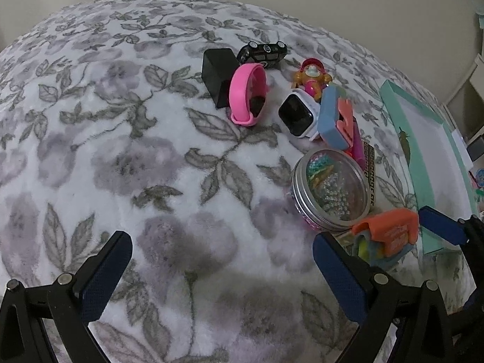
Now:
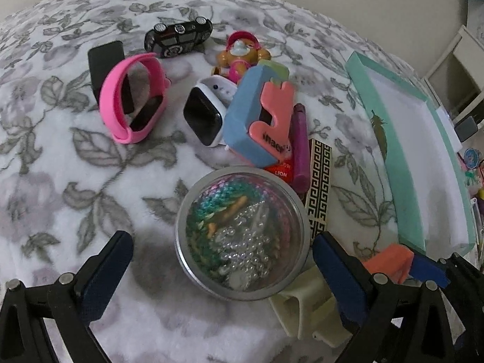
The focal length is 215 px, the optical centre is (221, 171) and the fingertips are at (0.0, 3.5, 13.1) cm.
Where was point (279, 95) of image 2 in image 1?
[346, 107]
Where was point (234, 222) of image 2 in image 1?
[329, 179]
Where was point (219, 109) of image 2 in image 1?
[311, 110]
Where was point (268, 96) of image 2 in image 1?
[341, 106]
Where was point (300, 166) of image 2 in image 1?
[359, 154]
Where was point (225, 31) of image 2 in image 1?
[291, 55]
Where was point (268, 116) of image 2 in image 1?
[342, 119]
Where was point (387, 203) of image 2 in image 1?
[411, 195]
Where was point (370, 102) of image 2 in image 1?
[398, 121]
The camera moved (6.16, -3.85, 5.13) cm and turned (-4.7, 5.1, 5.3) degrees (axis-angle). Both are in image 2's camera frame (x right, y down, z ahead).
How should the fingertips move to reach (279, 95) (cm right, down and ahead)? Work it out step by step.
Match in image 1: (346, 107)
Lens distortion: too large to triangulate
Depth ≈ 12.9 cm
Right of the camera ≈ 3.8 cm
Down from the camera ≈ -4.9 cm
From the fingertips = (right, down, depth) - fingertips = (3.8, -4.9, 12.9) - (0.0, 3.5, 13.1) = (3.8, -8.4, -0.2) cm
Between the fingers? no
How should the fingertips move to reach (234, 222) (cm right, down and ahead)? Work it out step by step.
Match in image 1: (329, 179)
Lens distortion: too large to triangulate
Depth ≈ 10.3 cm
Right of the camera = (x - centre x) · depth / focal length = (234 - 221) · 10.3 / 215 = 0.6 cm
Down from the camera = (y - centre y) · depth / focal length = (222 - 171) · 10.3 / 215 = 2.4 cm
From the fingertips = (right, down, depth) - fingertips = (0.6, 2.4, 10.3) - (0.0, 3.5, 13.1) = (0.6, -1.1, -2.8) cm
Between the fingers? maybe
